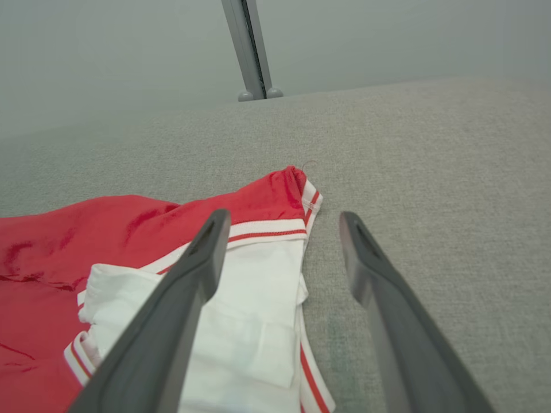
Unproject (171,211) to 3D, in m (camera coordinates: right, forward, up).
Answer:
(-0.083, 0.228, -0.004)

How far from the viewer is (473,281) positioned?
16.5 centimetres

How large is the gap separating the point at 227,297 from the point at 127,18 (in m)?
0.65

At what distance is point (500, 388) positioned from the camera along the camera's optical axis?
0.428 feet

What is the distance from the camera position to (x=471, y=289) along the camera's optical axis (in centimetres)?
16.2

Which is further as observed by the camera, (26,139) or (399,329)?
(26,139)

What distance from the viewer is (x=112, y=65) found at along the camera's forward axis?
64.8cm

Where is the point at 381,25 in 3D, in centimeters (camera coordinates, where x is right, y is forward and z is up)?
(20.3, 51.7, 34.7)

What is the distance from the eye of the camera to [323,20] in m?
0.53

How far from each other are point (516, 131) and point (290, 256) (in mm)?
245

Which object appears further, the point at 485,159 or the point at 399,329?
the point at 485,159

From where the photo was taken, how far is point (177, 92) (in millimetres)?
682

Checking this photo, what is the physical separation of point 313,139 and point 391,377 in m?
0.25

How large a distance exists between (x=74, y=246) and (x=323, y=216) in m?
0.19

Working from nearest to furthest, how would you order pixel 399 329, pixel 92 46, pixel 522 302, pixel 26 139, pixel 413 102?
pixel 399 329 → pixel 522 302 → pixel 413 102 → pixel 26 139 → pixel 92 46

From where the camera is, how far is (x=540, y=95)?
281mm

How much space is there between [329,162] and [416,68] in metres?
0.47

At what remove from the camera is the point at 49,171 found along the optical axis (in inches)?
13.31

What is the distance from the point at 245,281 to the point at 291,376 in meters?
0.06

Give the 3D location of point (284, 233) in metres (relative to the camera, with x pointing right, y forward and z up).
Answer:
(0.007, 0.195, -0.018)

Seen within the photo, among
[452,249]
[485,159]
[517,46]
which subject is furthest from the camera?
[517,46]

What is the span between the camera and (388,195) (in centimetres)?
21.7
